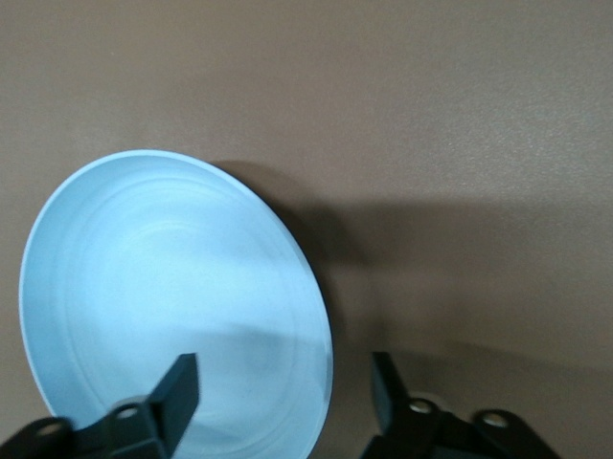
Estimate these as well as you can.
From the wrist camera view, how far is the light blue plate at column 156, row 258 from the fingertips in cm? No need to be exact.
11cm
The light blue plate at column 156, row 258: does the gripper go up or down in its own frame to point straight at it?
up
